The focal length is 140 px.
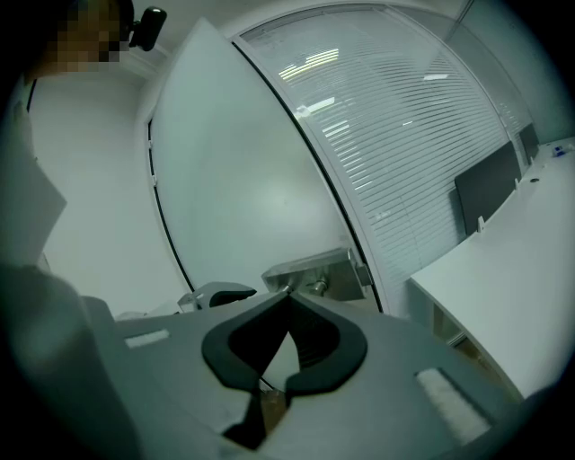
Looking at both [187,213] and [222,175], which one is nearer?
[222,175]

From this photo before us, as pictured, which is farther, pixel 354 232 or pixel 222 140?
pixel 222 140

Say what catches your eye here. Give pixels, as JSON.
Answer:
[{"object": "lock plate", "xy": [314, 269]}]

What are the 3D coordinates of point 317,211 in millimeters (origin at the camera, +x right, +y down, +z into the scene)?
(97, -51, 453)

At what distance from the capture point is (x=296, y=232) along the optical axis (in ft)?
1.570

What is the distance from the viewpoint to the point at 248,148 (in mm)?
475

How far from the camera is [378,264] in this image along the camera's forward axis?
15.90 inches

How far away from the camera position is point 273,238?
50.0 centimetres

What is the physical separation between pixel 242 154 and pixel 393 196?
571mm

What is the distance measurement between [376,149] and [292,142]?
11.50 inches

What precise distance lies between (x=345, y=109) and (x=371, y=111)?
3.77 inches

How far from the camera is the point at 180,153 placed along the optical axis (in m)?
0.556

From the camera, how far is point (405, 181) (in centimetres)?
36.1

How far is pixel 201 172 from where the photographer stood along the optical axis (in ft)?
1.757

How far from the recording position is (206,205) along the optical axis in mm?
550

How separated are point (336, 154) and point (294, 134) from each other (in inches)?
6.78

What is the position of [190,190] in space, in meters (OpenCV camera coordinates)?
(-0.483, -0.179, 0.563)

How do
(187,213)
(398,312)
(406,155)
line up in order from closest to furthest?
(406,155) < (398,312) < (187,213)
